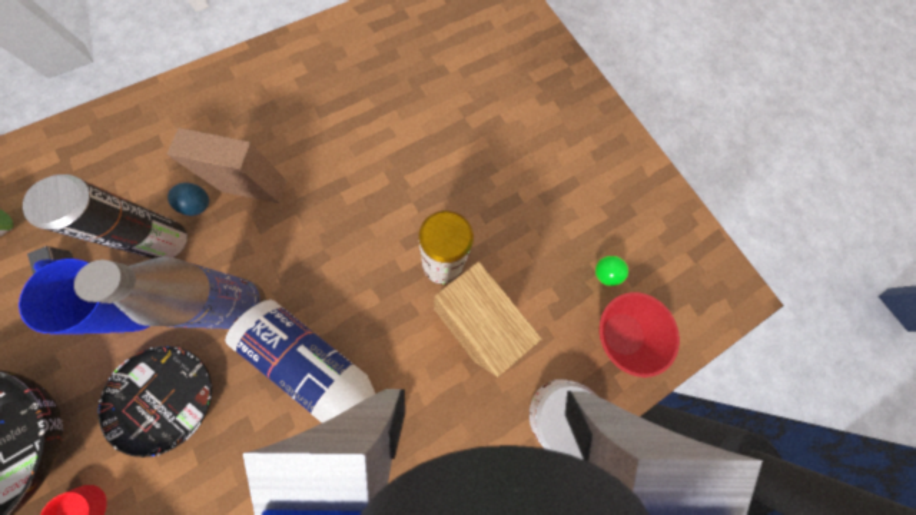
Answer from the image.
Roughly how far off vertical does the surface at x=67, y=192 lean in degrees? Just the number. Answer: 90
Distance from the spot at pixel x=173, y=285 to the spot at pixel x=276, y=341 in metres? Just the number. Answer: 0.107
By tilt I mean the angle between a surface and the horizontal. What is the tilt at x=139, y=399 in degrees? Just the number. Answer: 0
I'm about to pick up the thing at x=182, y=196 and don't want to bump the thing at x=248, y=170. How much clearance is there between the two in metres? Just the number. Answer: 0.011
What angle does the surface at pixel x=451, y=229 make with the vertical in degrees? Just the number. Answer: 90
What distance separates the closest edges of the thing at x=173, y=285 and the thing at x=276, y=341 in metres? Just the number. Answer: 0.011
